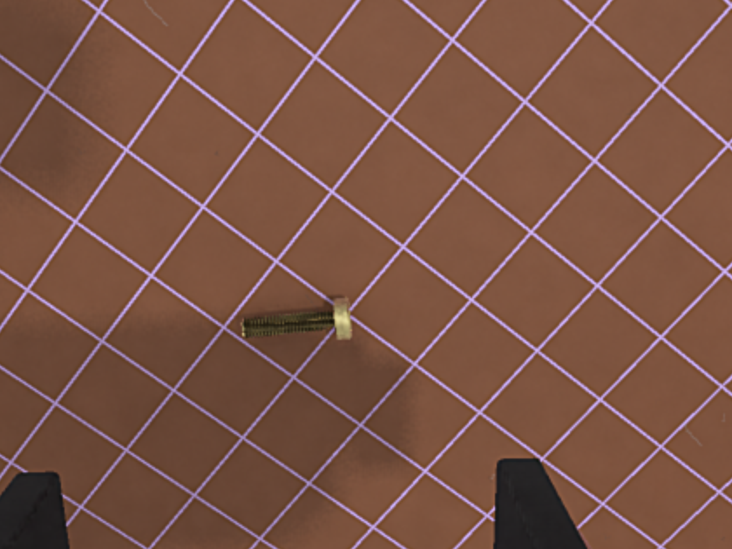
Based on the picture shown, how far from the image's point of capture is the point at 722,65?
0.187 m

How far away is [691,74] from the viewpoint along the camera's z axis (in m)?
0.187

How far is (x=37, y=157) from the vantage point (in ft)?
0.611

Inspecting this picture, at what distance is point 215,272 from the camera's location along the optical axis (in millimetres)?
198

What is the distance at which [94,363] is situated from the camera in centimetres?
20.4

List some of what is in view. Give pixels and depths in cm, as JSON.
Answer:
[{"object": "bolt", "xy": [302, 323], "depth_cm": 19.5}]

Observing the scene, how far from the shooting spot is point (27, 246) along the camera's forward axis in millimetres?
193

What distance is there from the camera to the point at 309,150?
7.43 inches
